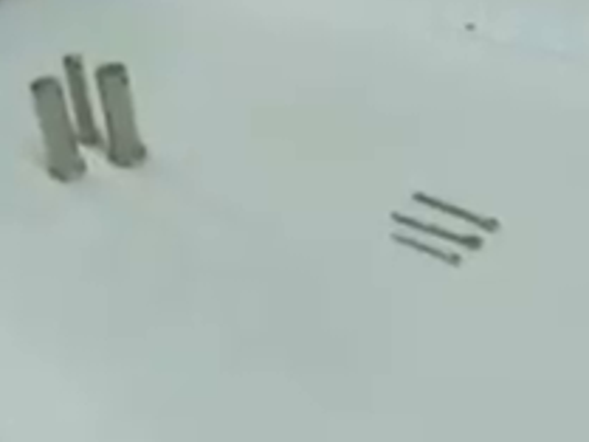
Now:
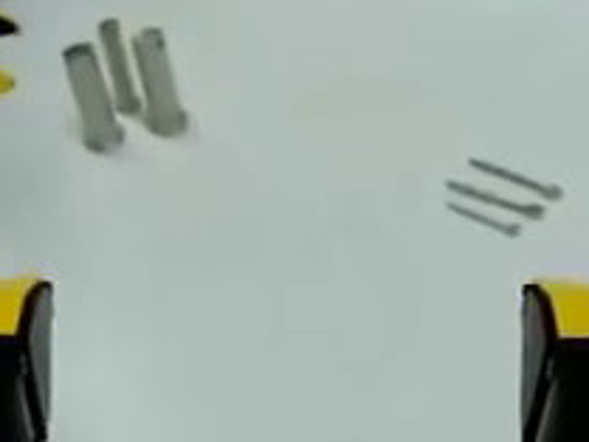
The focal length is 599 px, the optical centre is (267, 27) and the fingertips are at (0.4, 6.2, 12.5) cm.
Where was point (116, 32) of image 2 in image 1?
[80, 66]
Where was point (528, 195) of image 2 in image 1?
[467, 227]
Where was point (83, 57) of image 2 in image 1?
[49, 90]
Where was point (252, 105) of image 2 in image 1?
[208, 139]
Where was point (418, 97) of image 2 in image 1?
[365, 134]
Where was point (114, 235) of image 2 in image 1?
[74, 262]
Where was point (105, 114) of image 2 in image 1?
[69, 145]
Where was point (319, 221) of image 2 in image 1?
[275, 250]
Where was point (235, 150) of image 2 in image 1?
[193, 181]
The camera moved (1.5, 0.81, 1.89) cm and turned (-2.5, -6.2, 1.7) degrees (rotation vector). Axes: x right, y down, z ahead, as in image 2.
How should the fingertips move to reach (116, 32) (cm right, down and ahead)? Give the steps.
Match in image 1: (80, 66)
Lens distortion: too large to triangulate
Depth by eye ≈ 36.4 cm
Right of the camera = (x - centre x) × depth / focal length = (116 - 267) × 36.4 / 599 = -9.2 cm
Down from the camera = (y - centre y) × depth / focal length = (32 - 27) × 36.4 / 599 = 0.3 cm
Offset = (right, down, depth) - fingertips = (-9.2, 0.3, 36.4) - (0.4, 6.2, 12.5) = (-9.6, -5.9, 23.9) cm
Would the fingertips close on that exact spot? no
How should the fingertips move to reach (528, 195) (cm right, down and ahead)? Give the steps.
Match in image 1: (467, 227)
Lens distortion: too large to triangulate
Depth by eye ≈ 27.0 cm
Right of the camera ≈ 13.0 cm
Down from the camera ≈ 8.4 cm
Offset = (right, down, depth) - fingertips = (13.0, 8.4, 27.0) - (0.4, 6.2, 12.5) = (12.6, 2.2, 14.5) cm
Would the fingertips close on that exact spot? no
